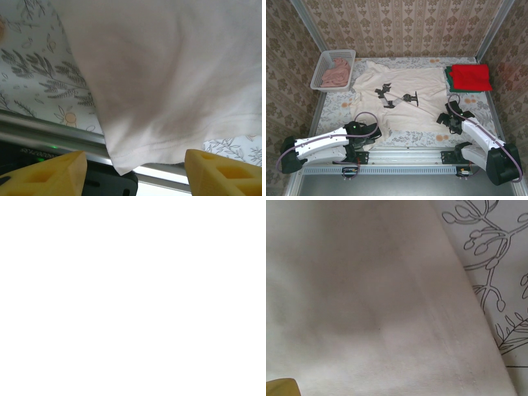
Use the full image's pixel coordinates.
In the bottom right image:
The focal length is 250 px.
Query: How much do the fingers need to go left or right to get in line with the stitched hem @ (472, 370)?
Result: Right 2.1cm.
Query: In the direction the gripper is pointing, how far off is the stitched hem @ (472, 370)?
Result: 1.5cm.
